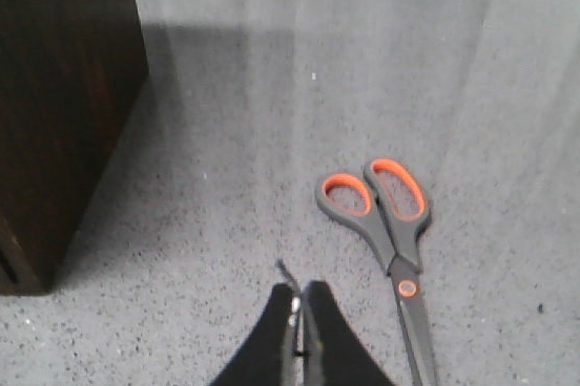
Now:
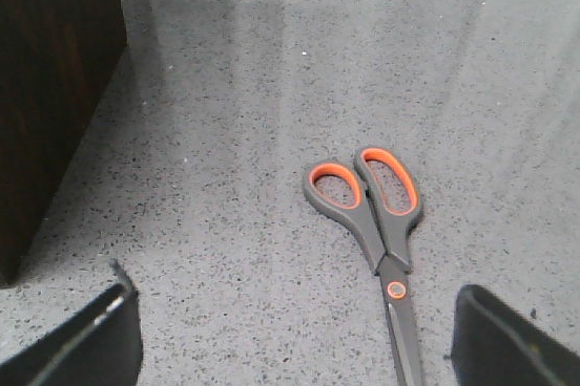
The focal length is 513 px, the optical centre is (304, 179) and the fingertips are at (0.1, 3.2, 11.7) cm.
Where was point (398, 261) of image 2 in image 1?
[408, 262]
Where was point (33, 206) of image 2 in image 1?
[67, 220]
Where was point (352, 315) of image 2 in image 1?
[366, 313]
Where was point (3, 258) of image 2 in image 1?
[41, 267]
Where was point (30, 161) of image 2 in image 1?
[64, 178]
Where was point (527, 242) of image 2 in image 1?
[533, 242]
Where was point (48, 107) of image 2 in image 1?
[80, 131]
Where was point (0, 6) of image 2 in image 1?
[39, 42]
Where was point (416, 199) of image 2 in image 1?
[424, 205]
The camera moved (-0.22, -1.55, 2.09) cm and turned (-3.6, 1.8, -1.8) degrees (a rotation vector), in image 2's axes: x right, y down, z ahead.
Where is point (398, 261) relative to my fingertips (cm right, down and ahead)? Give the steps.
In image 1: (408, 262)
Lens distortion: small
With the camera's turn undone = (408, 262) rotated by (3.6, -1.8, 1.8) degrees = (388, 232)
Disparity in y = 232 − 261 = -29 px
Pixels from centre = 232 − 179 = 53 px
Depth = (focal length × move down − pixels from centre × move ahead) ÷ disparity = (513 × (-1.55) − 53 × 2.09) ÷ (-29) = (-795.15 − 110.77) ÷ (-29) = -905.92 ÷ (-29) = 31.2 cm
Right of the camera = (x − centre x) × depth ÷ focal length = (398 − 304) × 31.2 ÷ 513 = 5.7 cm
Down from the camera = (y − centre y) × depth ÷ focal length = (261 − 179) × 31.2 ÷ 513 = 5.0 cm
From the fingertips = (right, down, depth) − fingertips = (5.7, 5.0, 31.2) − (0.1, 3.2, 11.7) = (5.6, 1.8, 19.5) cm
Would the fingertips close on that exact spot? no
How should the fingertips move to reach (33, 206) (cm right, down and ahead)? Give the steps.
In image 1: (67, 220)
Lens distortion: small
With the camera's turn undone = (67, 220) rotated by (3.6, -1.8, 1.8) degrees = (47, 180)
Disparity in y = 180 − 206 = -26 px
Pixels from centre = 180 − 179 = 1 px
Depth = (focal length × move down − pixels from centre × move ahead) ÷ disparity = (513 × (-1.55) − 1 × 2.09) ÷ (-26) = (-795.15 − 2.09) ÷ (-26) = -797.24 ÷ (-26) = 30.7 cm
Right of the camera = (x − centre x) × depth ÷ focal length = (33 − 304) × 30.7 ÷ 513 = -16.2 cm
Down from the camera = (y − centre y) × depth ÷ focal length = (206 − 179) × 30.7 ÷ 513 = 1.6 cm
From the fingertips = (right, down, depth) − fingertips = (-16.2, 1.6, 30.7) − (0.1, 3.2, 11.7) = (-16.3, -1.6, 19.0) cm
Would the fingertips close on that exact spot? no
